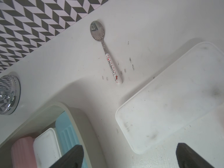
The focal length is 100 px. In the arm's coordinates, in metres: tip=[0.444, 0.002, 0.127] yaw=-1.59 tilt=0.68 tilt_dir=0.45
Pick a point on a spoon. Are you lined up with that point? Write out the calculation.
Spoon: pixel (107, 56)
Spot straight below the gripper: (141, 126)
Error right in the picture: about -0.082 m
Error up in the picture: about 0.147 m
Picture right, in the arm's axes = (cos(yaw), sin(yaw)) = (cos(-1.59), sin(-1.59)) = (-0.019, -1.000)
Picture up, in the arm's axes = (-sin(yaw), cos(yaw)) = (1.000, -0.019)
Move = error right * picture right + error up * picture up = -0.082 * (-0.019, -1.000) + 0.147 * (1.000, -0.019) = (0.149, 0.079) m
Goal = tip + move = (0.444, 0.002) + (0.149, 0.079) = (0.593, 0.081) m
Length of the move = sqrt(0.149^2 + 0.079^2) = 0.169 m
Lined up (within 0.02 m)? 0.169 >= 0.02, so no
